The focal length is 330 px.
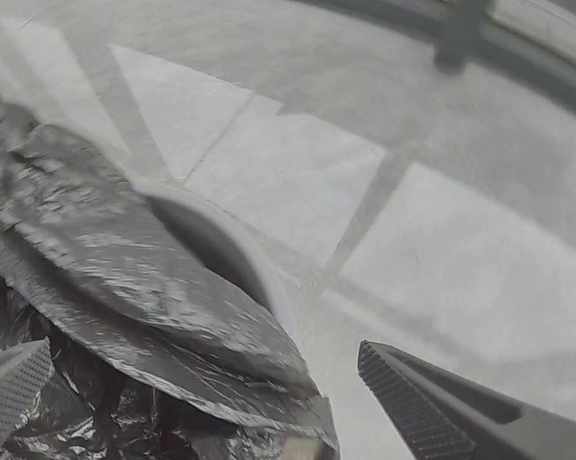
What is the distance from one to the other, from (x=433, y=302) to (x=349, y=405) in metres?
0.17

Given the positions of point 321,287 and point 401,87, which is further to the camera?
point 401,87

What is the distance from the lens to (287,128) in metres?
0.52

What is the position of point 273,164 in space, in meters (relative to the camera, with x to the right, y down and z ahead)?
(-0.021, -0.099, 0.496)

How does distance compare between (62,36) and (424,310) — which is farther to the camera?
(62,36)

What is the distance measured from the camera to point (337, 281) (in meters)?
0.44

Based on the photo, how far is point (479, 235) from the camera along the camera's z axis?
476 millimetres

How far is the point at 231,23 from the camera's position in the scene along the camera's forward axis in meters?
0.62

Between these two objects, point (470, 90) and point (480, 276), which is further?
point (470, 90)

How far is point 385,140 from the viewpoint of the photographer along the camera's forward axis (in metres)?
0.53

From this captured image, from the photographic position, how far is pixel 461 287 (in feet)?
1.46

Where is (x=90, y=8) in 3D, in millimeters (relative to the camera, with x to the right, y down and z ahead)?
(-513, -607, 654)

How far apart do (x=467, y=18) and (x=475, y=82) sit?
13.1 cm

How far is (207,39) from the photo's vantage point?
60.4cm

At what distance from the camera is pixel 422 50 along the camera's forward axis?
2.025ft

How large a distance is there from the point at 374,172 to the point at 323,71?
226 mm

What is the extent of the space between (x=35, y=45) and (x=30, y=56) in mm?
48

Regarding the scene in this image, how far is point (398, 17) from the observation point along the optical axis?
628 millimetres

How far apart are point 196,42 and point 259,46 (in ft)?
0.45

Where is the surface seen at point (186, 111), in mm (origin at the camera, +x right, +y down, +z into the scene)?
(-173, -208, 528)

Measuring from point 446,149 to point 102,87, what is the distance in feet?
2.13
